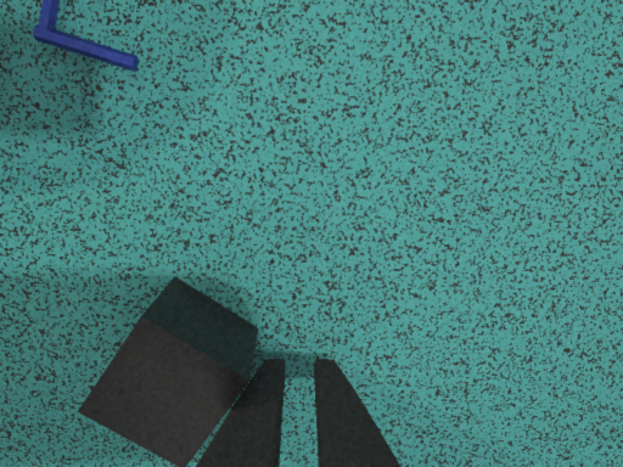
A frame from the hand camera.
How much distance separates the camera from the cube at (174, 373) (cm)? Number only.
11.3
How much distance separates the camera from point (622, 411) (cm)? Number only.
15.9
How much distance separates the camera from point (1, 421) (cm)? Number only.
14.9
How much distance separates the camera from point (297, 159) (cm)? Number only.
13.4
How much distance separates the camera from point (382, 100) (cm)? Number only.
13.2
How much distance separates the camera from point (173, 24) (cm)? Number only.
12.5
